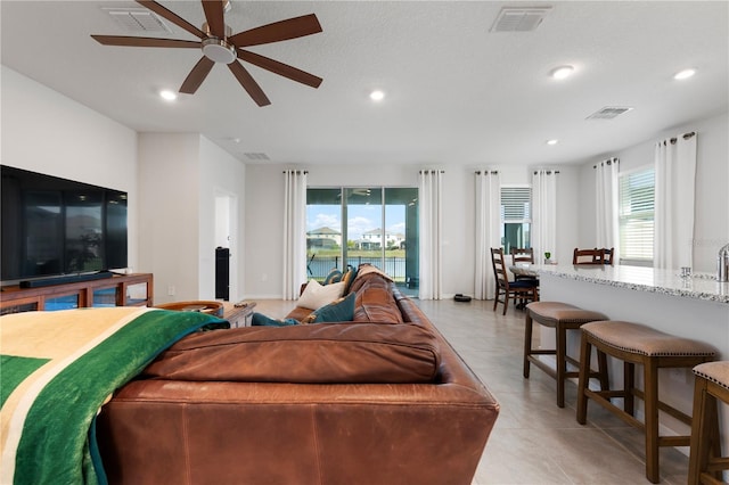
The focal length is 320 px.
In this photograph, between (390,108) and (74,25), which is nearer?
(74,25)

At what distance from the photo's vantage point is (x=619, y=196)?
531cm

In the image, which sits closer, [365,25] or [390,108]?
[365,25]

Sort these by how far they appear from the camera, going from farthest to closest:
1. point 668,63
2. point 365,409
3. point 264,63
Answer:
point 668,63 > point 264,63 > point 365,409

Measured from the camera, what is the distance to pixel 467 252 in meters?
6.14

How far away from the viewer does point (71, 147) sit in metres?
3.34

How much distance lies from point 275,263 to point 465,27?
4959 mm

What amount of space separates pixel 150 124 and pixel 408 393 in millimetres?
4714

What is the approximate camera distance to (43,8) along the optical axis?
80.7 inches

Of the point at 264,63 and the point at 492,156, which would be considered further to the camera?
the point at 492,156

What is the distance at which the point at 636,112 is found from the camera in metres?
3.68

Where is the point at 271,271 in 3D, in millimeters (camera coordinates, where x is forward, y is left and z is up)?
(6098, 1786, -559)

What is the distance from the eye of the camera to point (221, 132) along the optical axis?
430 centimetres

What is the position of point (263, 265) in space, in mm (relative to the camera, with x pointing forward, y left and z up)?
(6098, 1940, -449)

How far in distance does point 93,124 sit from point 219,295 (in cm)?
282

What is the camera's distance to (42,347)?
2.20ft

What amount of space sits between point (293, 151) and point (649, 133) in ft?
17.1

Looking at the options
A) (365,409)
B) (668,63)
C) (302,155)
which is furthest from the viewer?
(302,155)

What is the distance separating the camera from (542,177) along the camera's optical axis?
6023 millimetres

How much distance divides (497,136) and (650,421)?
3.84 m

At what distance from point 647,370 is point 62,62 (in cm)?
453

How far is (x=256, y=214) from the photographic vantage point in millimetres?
6113

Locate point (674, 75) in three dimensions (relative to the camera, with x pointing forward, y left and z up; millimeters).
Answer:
(2881, -2822, 1517)
